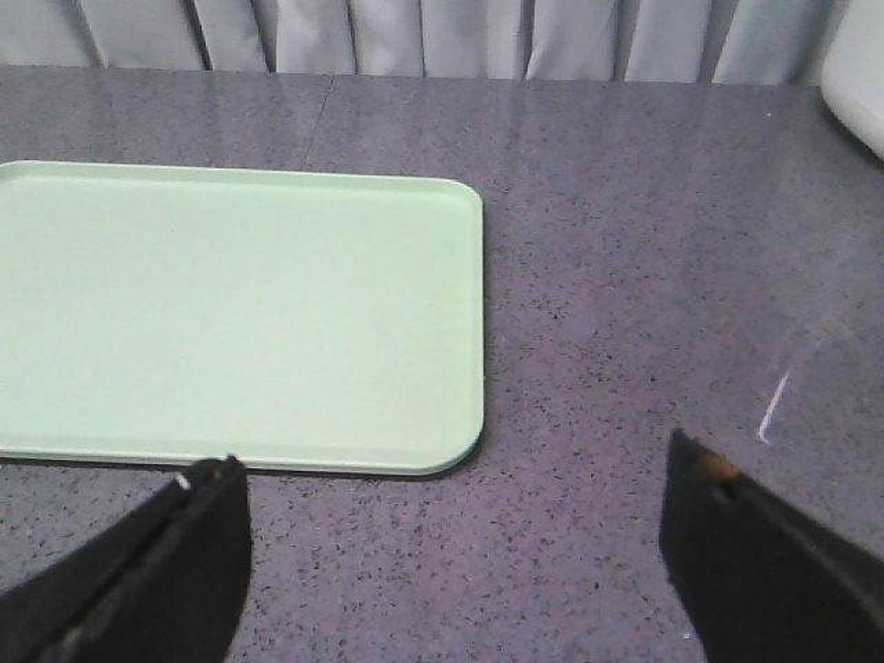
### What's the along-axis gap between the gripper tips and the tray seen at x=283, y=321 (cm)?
Around 28.0 centimetres forward.

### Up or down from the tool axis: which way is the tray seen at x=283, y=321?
It's down in the gripper's frame.

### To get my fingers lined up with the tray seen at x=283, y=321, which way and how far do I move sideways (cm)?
9.7 centimetres to the left, approximately.

